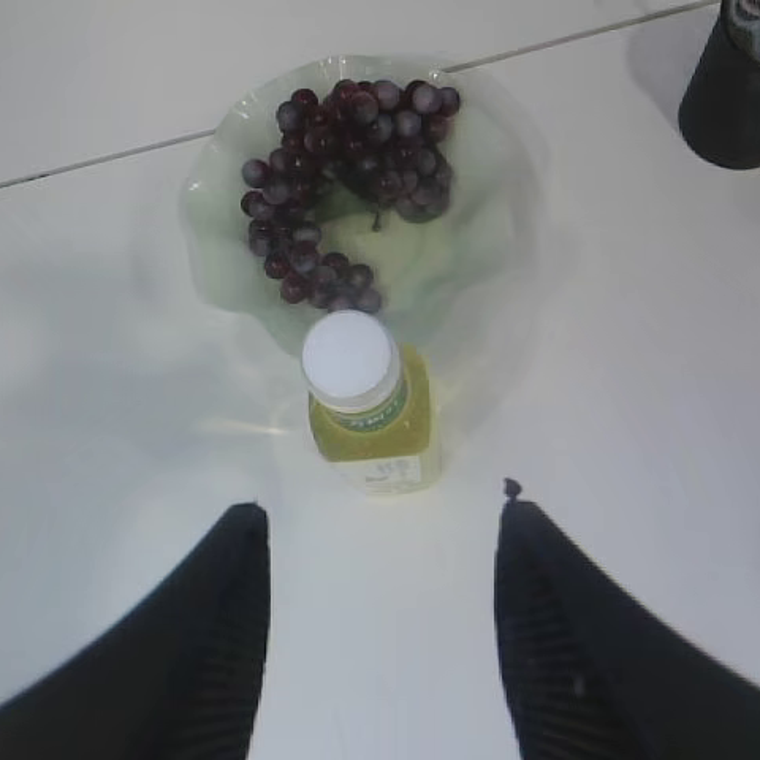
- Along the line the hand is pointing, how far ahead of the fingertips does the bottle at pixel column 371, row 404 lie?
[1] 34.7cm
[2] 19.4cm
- 2
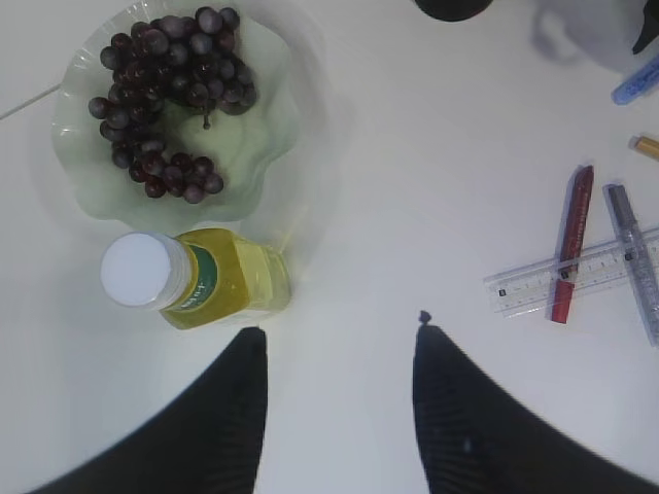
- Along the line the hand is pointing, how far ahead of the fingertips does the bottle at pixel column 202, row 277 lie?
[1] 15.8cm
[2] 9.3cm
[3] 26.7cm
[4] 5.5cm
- 1
